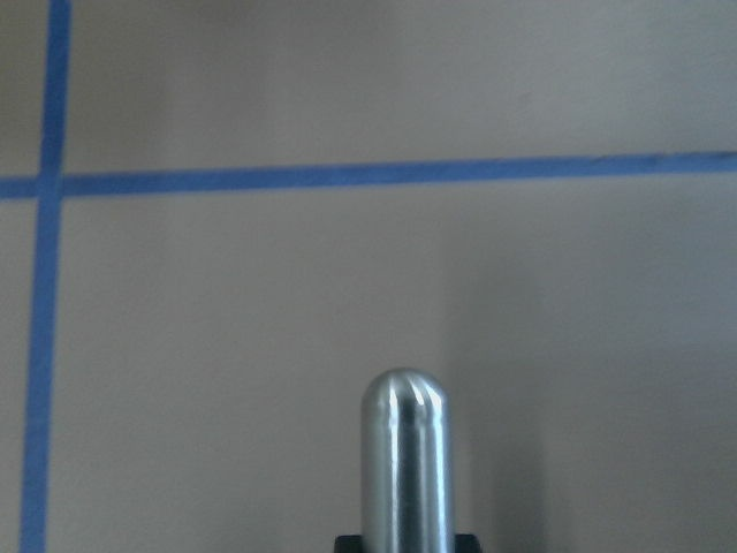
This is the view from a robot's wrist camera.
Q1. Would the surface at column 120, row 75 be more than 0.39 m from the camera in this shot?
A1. Nope.

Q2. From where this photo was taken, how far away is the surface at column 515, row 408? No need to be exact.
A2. Around 0.22 m.

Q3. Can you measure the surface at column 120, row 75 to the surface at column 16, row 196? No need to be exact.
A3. Around 0.07 m.

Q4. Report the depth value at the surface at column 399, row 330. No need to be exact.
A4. Around 0.22 m.

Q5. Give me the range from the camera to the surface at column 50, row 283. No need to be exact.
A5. Around 0.21 m.

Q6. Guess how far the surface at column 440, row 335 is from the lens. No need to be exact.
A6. Around 0.22 m.

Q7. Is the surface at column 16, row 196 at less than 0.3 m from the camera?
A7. Yep.

